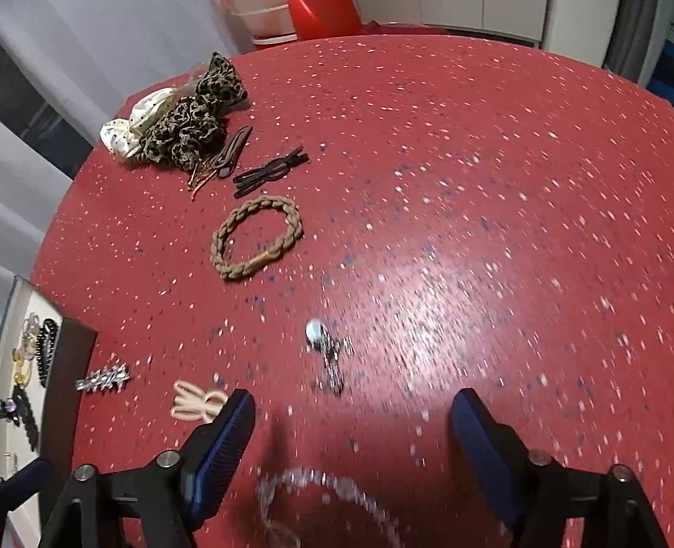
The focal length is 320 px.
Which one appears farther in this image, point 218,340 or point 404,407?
point 218,340

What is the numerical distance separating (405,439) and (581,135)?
0.237m

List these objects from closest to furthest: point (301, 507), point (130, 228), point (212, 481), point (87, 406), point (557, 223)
point (212, 481), point (301, 507), point (557, 223), point (87, 406), point (130, 228)

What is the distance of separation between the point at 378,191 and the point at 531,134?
0.120 m

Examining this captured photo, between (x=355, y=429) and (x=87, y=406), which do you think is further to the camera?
(x=87, y=406)

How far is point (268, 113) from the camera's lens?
0.792ft

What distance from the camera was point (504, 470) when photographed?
63 millimetres

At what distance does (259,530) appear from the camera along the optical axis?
118 millimetres

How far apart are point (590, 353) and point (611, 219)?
0.289 feet

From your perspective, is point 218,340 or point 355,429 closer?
point 355,429

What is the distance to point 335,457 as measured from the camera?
0.417 feet

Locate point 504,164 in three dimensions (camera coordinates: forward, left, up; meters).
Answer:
(0.169, -0.101, 0.070)

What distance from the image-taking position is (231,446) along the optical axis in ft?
0.284

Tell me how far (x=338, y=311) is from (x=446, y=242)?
6.6 centimetres

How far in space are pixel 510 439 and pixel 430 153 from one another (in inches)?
6.51

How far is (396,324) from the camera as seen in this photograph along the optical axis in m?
0.146

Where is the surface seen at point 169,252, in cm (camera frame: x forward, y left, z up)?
(20.3, 11.8, 1.8)

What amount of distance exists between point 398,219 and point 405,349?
0.070 m

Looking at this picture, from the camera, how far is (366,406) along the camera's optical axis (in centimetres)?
13.4

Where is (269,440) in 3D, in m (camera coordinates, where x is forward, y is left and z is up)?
(0.137, 0.034, -0.079)

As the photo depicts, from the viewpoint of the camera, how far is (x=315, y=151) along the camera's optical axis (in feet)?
0.674

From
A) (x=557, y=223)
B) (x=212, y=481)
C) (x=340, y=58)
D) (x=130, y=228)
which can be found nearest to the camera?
(x=212, y=481)

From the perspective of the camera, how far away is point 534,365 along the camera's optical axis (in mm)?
122
